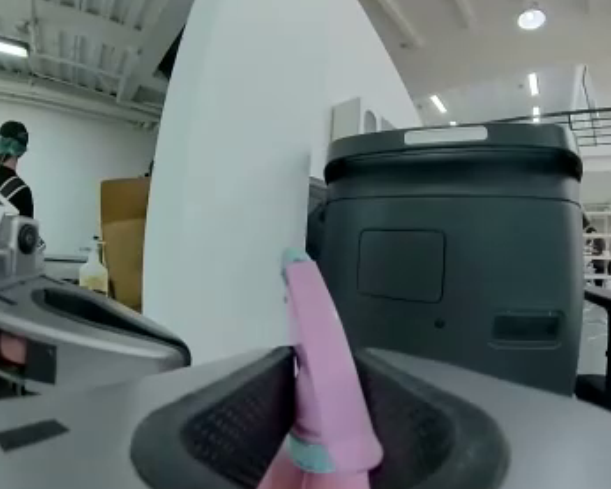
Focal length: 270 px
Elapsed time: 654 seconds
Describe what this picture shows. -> A gripper holds a pink and teal object in front of a large white panel and a dark grey plastic bin-like object, in a workshop-like room with a person at the left edge.
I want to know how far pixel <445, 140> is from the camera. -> approx. 0.350 metres
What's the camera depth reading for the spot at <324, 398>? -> approx. 0.085 metres
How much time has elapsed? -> 654 seconds
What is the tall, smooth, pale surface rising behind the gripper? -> A large white panel
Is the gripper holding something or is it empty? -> The gripper is holding a pink object between its fingers.
